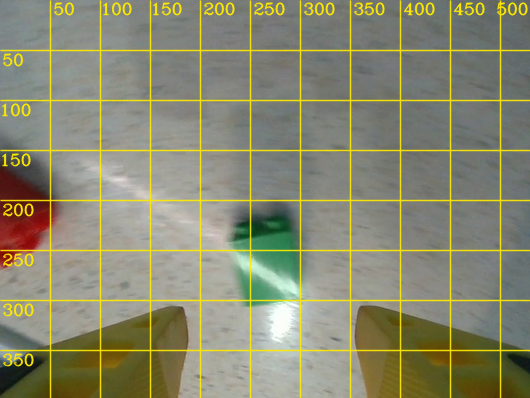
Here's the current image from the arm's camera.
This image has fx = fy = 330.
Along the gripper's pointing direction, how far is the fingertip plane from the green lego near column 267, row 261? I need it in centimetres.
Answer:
~6.2 cm
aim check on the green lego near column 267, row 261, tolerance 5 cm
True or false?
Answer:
True
